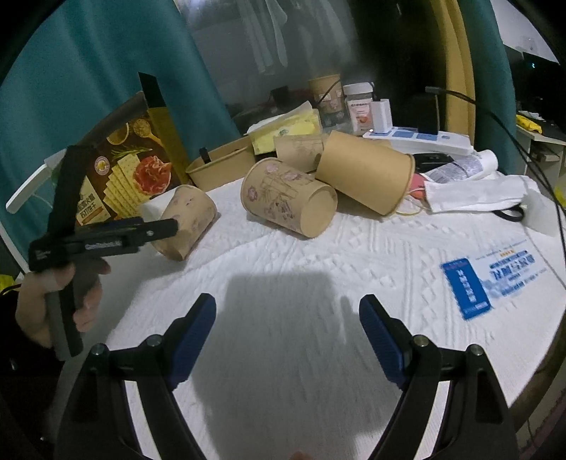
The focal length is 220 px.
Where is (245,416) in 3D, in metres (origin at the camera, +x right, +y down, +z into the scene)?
(-0.027, 0.120, 0.106)

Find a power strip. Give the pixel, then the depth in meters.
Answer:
(421, 138), 0.269 meters

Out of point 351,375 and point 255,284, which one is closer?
point 351,375

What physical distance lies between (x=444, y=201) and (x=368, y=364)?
176 millimetres

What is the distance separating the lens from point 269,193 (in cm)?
20.7

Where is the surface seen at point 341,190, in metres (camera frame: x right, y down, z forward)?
(0.051, -0.043, 0.193)

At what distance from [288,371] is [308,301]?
5.8 centimetres

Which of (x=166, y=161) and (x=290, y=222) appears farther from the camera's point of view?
(x=166, y=161)

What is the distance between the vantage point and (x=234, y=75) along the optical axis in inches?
22.59

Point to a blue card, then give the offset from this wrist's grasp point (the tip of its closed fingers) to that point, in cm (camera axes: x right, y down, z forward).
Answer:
[467,283], offset (14.0, 0.0, -0.7)

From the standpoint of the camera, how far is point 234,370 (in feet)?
0.45

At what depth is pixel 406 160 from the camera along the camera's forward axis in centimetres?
16.3

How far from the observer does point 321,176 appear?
0.616 ft

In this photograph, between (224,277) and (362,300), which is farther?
(224,277)

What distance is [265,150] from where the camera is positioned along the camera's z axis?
1.192 feet

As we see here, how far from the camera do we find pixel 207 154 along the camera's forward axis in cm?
44.1

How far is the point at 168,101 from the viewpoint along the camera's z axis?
1.190ft

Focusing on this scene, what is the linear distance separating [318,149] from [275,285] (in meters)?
0.21

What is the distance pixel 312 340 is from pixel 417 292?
8.6cm
